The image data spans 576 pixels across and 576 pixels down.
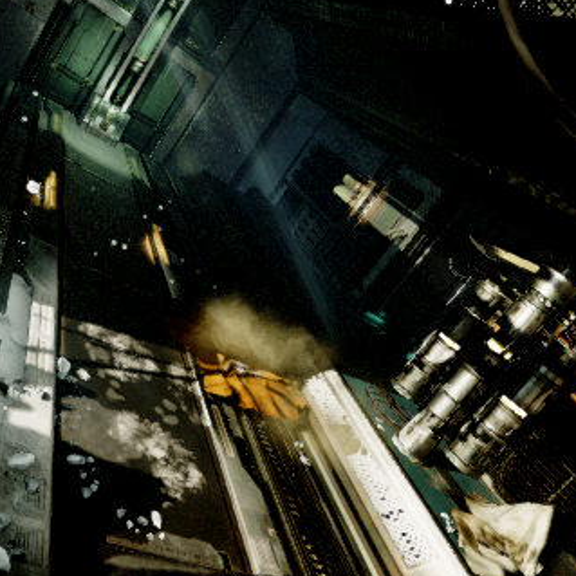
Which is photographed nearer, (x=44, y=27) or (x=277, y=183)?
(x=44, y=27)

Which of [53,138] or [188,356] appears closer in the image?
[188,356]

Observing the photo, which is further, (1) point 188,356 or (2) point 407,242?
(2) point 407,242

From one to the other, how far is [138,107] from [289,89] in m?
3.54

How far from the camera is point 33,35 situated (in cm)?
1098

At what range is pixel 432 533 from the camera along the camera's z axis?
5.34 m

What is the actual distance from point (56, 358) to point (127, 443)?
93cm

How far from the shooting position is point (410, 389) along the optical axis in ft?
21.9

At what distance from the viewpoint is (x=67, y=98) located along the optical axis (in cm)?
1180

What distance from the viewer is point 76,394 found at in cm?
432

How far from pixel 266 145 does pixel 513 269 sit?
775cm

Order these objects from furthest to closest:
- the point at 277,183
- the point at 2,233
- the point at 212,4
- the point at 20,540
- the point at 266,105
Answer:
1. the point at 277,183
2. the point at 266,105
3. the point at 212,4
4. the point at 2,233
5. the point at 20,540

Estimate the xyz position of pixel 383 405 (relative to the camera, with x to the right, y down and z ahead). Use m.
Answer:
(1.13, 1.42, 7.29)

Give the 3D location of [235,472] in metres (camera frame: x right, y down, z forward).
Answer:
(-0.45, 1.50, 4.78)

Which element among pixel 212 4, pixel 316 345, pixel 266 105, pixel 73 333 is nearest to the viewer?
pixel 73 333

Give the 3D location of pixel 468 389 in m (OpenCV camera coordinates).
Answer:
(1.79, 1.01, 6.13)

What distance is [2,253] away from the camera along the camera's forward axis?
17.3ft

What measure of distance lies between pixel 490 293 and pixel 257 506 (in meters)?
3.41

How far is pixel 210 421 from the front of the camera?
17.0 ft

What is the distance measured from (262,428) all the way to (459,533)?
1978mm

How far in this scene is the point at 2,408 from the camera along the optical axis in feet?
12.0

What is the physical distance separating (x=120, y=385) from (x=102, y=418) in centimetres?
53

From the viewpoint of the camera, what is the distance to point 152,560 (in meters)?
3.51
